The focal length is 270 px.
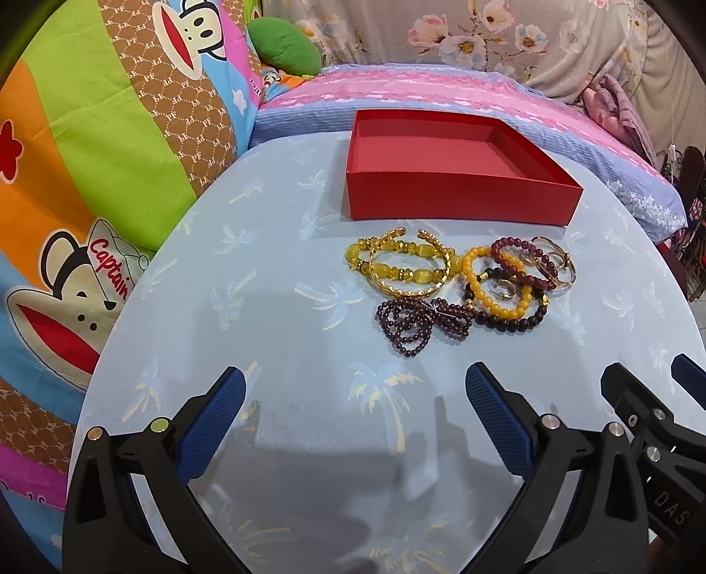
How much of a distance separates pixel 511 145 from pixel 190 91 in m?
0.49

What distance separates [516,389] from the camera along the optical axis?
13.6 cm

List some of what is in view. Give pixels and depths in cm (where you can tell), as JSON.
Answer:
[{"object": "gold bangle", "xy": [412, 289]}, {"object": "green cushion", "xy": [284, 48]}, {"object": "black bead bracelet", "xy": [512, 322]}, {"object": "amber bead bracelet", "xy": [498, 291]}, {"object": "empty red box", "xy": [459, 176], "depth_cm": 20.2}, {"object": "cartoon monkey quilt", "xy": [88, 176]}]

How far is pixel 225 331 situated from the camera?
0.581ft

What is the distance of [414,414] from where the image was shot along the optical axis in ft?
0.44

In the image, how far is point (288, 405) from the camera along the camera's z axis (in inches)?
5.62

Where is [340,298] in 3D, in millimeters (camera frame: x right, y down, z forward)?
(-9, 8, 191)

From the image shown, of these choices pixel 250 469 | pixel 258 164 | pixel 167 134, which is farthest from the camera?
pixel 258 164

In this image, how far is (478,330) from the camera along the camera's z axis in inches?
6.50

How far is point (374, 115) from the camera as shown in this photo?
0.36 meters

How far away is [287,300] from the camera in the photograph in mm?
192

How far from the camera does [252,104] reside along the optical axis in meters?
0.45

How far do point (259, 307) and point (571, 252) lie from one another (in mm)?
287

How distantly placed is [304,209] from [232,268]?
0.10 meters

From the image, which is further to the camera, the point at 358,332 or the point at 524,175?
the point at 524,175

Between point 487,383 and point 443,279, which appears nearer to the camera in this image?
point 487,383

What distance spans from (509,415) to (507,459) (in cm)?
1.6

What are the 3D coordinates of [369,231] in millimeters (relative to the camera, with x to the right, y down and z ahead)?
(15, -49, 236)
